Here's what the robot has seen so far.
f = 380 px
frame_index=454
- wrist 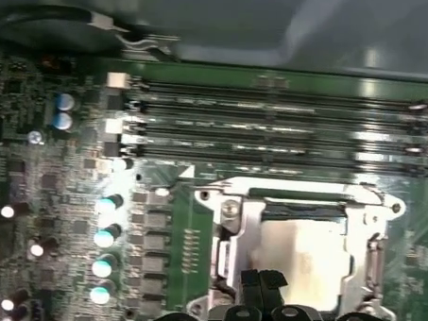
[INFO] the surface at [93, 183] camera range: 18.3 cm
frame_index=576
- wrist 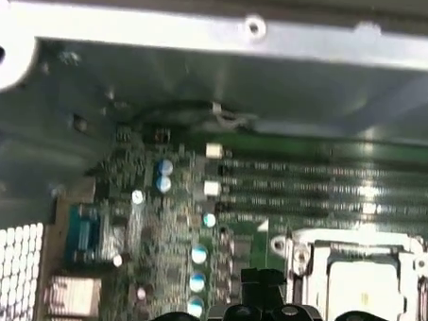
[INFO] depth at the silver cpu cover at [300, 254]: 21.1 cm
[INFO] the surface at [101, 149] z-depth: 16.6 cm
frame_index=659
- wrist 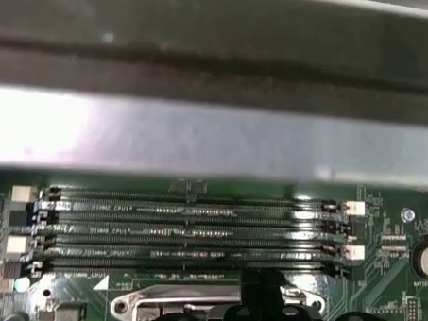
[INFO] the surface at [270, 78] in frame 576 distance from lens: 13.4 cm
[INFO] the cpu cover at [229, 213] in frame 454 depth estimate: 17.9 cm
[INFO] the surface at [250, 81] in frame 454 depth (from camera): 17.8 cm
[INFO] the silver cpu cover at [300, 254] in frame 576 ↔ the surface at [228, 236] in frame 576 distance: 4.2 cm
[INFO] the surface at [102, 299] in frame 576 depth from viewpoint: 19.5 cm
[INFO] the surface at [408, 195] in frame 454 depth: 18.1 cm
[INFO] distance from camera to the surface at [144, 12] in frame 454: 13.1 cm
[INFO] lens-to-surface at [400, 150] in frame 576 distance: 21.8 cm
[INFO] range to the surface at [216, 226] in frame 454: 18.1 cm
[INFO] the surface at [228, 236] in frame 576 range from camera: 21.6 cm
